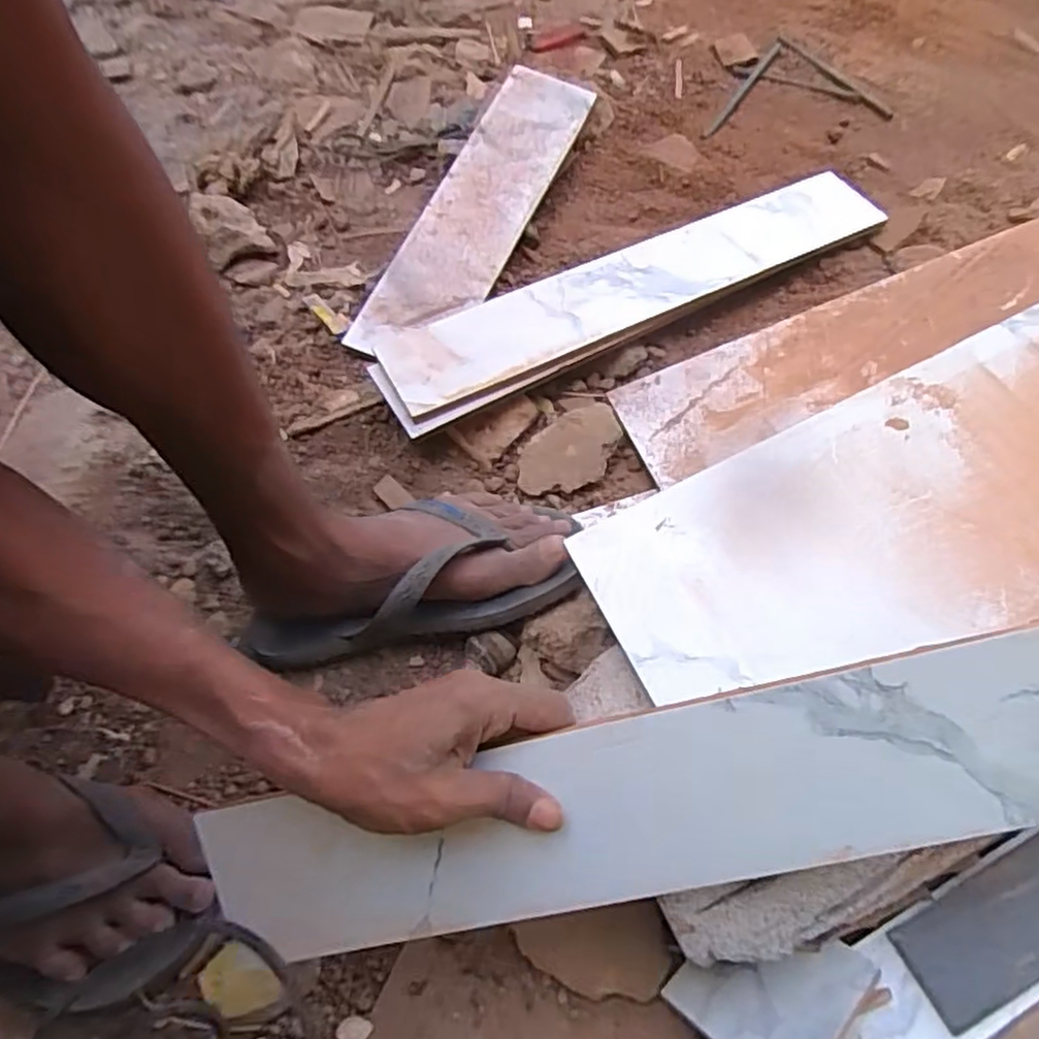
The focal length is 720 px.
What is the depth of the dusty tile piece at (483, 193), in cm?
72.7
